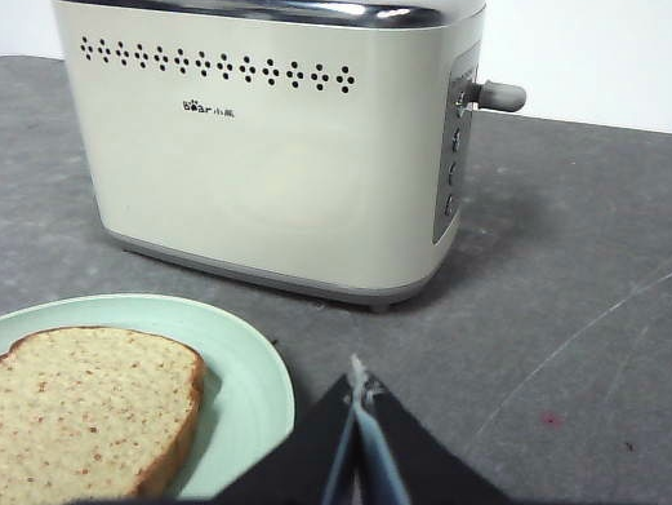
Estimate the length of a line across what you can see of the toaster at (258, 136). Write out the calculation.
Actual span ≈ 24.0 cm
Endpoints: (83, 135), (467, 138)
Span in pixels = sqrt((467 - 83)^2 + (138 - 135)^2) = 384 px
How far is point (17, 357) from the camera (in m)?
0.29
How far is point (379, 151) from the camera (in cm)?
30.4
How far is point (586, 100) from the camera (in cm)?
70.0
